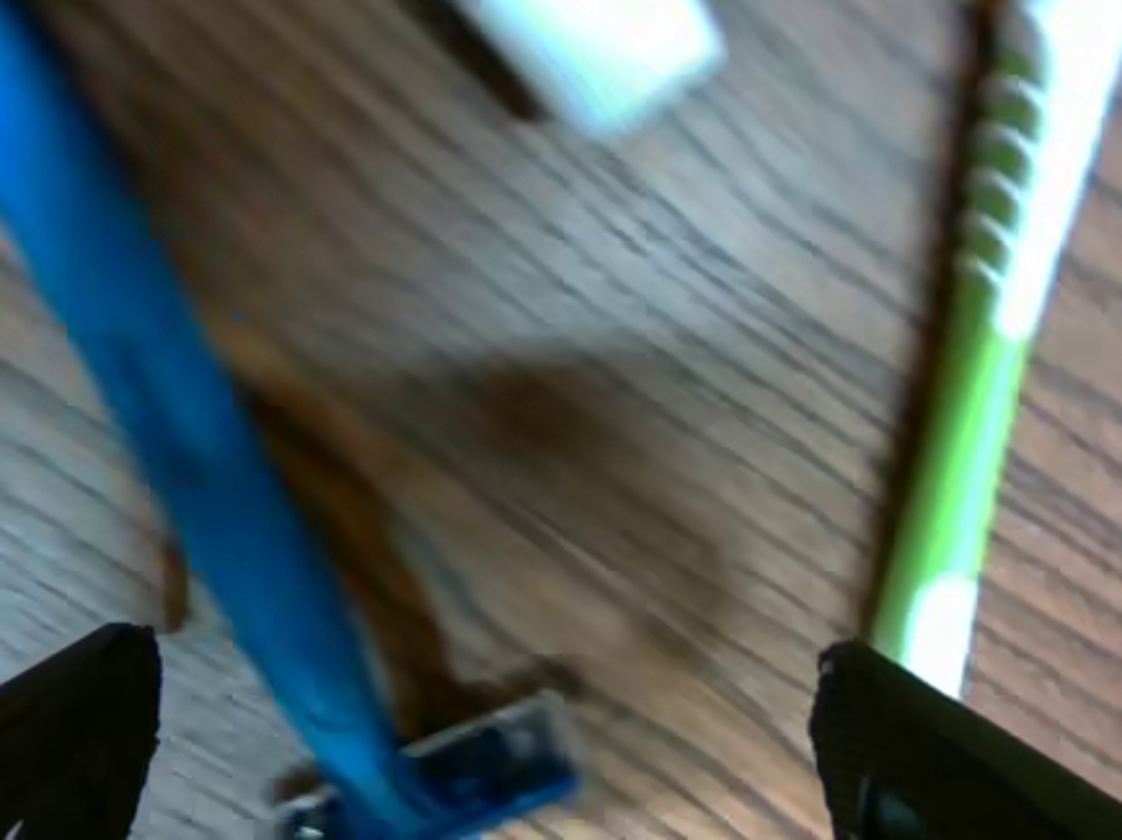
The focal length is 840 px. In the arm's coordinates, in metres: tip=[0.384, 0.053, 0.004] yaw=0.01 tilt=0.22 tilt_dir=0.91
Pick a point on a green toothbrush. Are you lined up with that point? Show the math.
Green toothbrush: pixel (973, 352)
Going straight down, the gripper lands at: (460, 596)
Offset right in the picture ≈ 0.063 m
Offset up in the picture ≈ 0.032 m
Picture right, in the arm's axes = (cos(yaw), sin(yaw)) = (cos(0.01), sin(0.01)) = (1.000, 0.010)
Picture up, in the arm's axes = (-sin(yaw), cos(yaw)) = (-0.010, 1.000)
Move = offset right × picture right + offset up × picture up = 0.063 × (1.000, 0.010) + 0.032 × (-0.010, 1.000) = (0.063, 0.033) m
Target = tip + move = (0.384, 0.053) + (0.063, 0.033) = (0.447, 0.086) m
Distance to move = √(0.063² + 0.033²) = 0.071 m
Lined up (within 0.02 m)? 0.071 ≥ 0.02, so no
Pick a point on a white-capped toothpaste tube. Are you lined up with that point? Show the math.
White-capped toothpaste tube: pixel (557, 3)
Going straight down, the gripper lands at: (460, 596)
Offset right in the picture ≈ 0.008 m
Offset up in the picture ≈ 0.070 m
Picture right, in the arm's axes = (cos(yaw), sin(yaw)) = (cos(0.01), sin(0.01)) = (1.000, 0.010)
Picture up, in the arm's axes = (-sin(yaw), cos(yaw)) = (-0.010, 1.000)
Move = offset right × picture right + offset up × picture up = 0.008 × (1.000, 0.010) + 0.070 × (-0.010, 1.000) = (0.007, 0.070) m
Target = tip + move = (0.384, 0.053) + (0.007, 0.070) = (0.391, 0.123) m
Distance to move = √(0.007² + 0.070²) = 0.070 m
Lined up (within 0.02 m)? 0.070 ≥ 0.02, so no
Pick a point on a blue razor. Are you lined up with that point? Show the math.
Blue razor: pixel (146, 401)
Going straight down, the gripper lands at: (460, 596)
Offset right in the picture ≈ -0.035 m
Offset up in the picture ≈ 0.031 m
Picture right, in the arm's axes = (cos(yaw), sin(yaw)) = (cos(0.01), sin(0.01)) = (1.000, 0.010)
Picture up, in the arm's axes = (-sin(yaw), cos(yaw)) = (-0.010, 1.000)
Move = offset right × picture right + offset up × picture up = -0.035 × (1.000, 0.010) + 0.031 × (-0.010, 1.000) = (-0.035, 0.031) m
Target = tip + move = (0.384, 0.053) + (-0.035, 0.031) = (0.349, 0.084) m
Distance to move = √((-0.035)² + 0.031²) = 0.047 m
Lined up (within 0.02 m)? 0.047 ≥ 0.02, so no
